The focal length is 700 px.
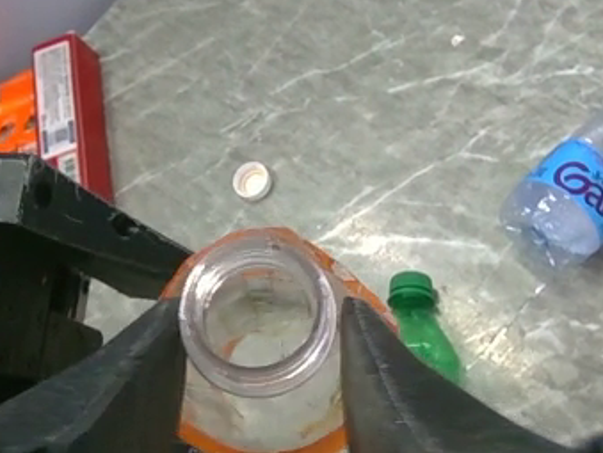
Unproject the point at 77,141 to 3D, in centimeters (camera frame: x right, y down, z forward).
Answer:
(-19.7, -7.5, 61.0)

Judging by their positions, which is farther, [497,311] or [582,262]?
[497,311]

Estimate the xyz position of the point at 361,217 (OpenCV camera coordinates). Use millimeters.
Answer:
(46, -7, 542)

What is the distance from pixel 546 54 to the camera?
1.771 feet

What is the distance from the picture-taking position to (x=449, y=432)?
77mm

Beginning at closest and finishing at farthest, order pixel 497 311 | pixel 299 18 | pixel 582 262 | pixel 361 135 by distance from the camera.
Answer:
1. pixel 582 262
2. pixel 497 311
3. pixel 361 135
4. pixel 299 18

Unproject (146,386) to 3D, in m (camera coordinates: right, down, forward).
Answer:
(-0.025, 0.025, 0.111)

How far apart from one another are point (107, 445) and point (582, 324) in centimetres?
43.2

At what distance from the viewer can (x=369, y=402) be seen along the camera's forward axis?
0.097m

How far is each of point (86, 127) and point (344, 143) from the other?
0.773 ft

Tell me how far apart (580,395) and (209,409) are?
0.362 meters

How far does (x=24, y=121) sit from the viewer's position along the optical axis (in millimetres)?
658

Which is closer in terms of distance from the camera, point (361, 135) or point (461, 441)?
point (461, 441)

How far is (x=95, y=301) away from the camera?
1.957 ft

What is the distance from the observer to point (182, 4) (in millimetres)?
682

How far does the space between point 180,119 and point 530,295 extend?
339 mm

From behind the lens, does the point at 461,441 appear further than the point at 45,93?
No

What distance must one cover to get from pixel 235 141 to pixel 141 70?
140 mm

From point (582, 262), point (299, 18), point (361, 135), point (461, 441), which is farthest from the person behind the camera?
point (299, 18)

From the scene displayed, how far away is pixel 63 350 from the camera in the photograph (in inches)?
9.24

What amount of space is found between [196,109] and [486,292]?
0.305 m

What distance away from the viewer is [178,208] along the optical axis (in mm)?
600

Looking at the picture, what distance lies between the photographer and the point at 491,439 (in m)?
0.075
